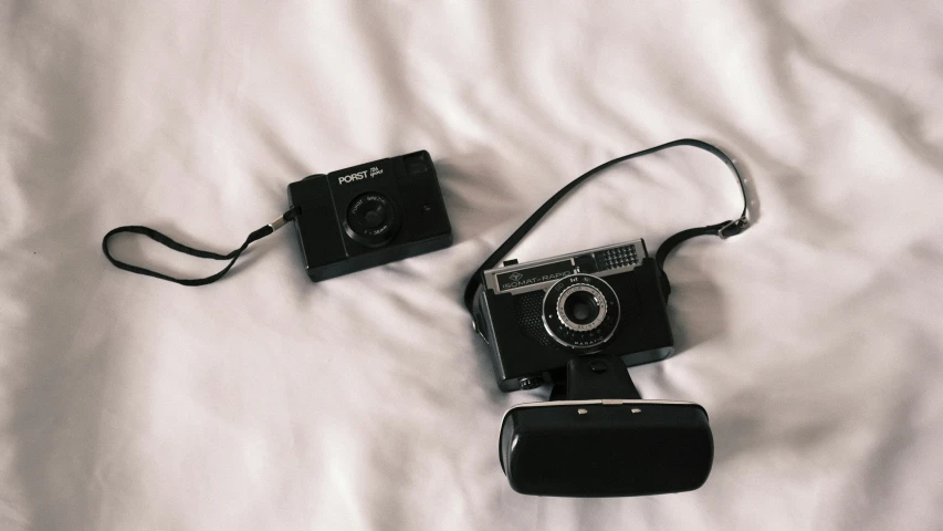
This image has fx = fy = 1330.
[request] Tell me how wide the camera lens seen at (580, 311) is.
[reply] about 1.9 inches
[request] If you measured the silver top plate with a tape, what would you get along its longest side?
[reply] about 4.3 inches
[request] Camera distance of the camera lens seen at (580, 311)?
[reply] about 33.9 inches
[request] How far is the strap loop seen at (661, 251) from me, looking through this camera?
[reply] about 35.6 inches
